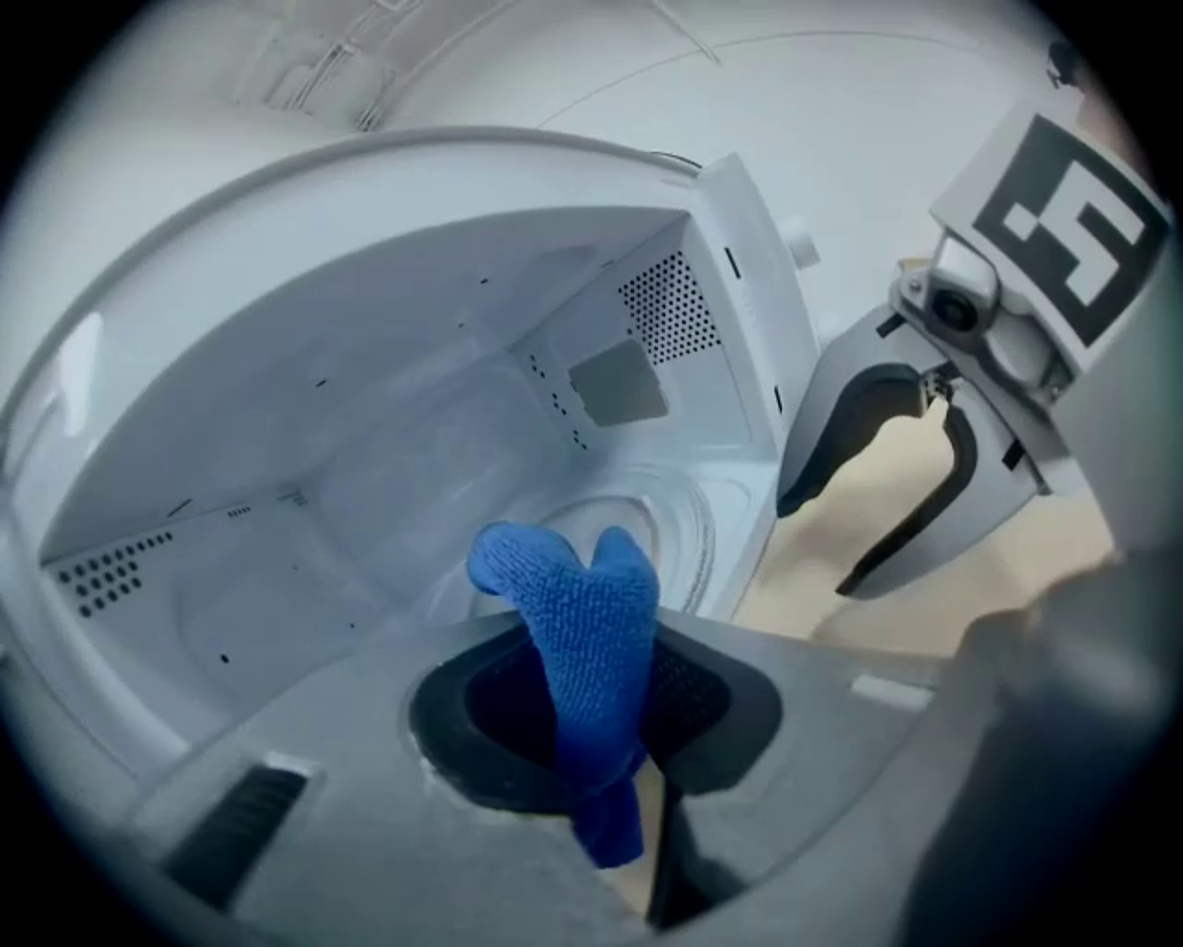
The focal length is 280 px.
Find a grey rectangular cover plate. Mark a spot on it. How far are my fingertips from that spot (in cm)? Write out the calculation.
Where the fingertips would meet: at (611, 597), depth ≈ 11.0 cm
Grey rectangular cover plate: at (618, 383), depth ≈ 25.1 cm
Ahead = object depth - fingertip depth = 25.1 - 11.0 = 14.1 cm
Right of the fingertips ≈ 1.6 cm
Down from the fingertips ≈ -13.2 cm
Total distance = √(ahead² + right² + down²) = √(14.1² + 1.6² + (-13.2)²) = 19.4 cm
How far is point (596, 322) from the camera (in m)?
0.223
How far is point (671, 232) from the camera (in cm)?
13.5
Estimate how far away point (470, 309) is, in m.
0.172
